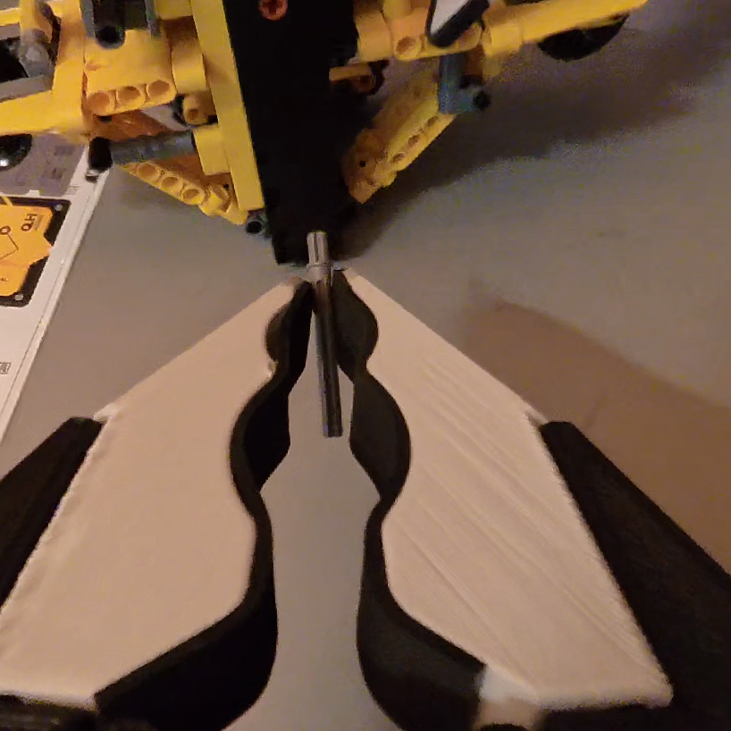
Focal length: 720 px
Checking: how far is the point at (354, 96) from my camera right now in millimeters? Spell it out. two hundred nine millimetres
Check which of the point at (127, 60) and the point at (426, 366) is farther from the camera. the point at (127, 60)
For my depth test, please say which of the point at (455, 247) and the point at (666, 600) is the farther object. the point at (455, 247)
